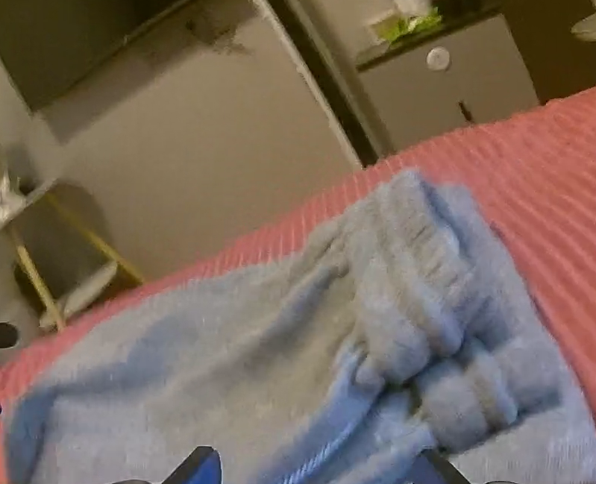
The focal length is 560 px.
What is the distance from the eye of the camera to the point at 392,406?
0.200m

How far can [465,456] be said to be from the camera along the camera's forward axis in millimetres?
176

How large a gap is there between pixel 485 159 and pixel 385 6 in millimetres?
1300

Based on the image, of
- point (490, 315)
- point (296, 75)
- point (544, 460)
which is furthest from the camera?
point (296, 75)

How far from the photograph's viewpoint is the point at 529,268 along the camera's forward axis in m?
0.295

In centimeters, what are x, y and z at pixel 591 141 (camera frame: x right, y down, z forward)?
(22.5, -8.6, 38.8)

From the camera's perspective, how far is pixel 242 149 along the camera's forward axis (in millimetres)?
1952

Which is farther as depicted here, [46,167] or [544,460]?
[46,167]

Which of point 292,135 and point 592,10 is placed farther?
point 292,135

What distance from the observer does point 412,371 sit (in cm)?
19.5

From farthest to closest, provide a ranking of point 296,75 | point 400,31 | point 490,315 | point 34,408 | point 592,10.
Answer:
point 296,75 → point 400,31 → point 592,10 → point 34,408 → point 490,315

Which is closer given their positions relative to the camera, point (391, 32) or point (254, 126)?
point (391, 32)

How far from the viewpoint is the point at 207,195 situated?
2.039m

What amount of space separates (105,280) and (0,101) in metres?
0.853

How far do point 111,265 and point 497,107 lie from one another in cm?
153.5

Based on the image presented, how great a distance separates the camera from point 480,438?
0.179 metres

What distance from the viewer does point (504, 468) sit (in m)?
0.161

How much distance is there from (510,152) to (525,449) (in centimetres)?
33.3

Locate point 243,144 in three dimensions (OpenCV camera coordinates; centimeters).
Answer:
(-19.1, -34.7, 194.6)

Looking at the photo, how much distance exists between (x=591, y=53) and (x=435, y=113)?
1.469 feet

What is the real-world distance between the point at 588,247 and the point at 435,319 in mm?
141

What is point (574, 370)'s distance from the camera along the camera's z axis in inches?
8.33

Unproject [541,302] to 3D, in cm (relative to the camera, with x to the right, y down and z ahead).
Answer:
(12.3, 2.8, 26.4)
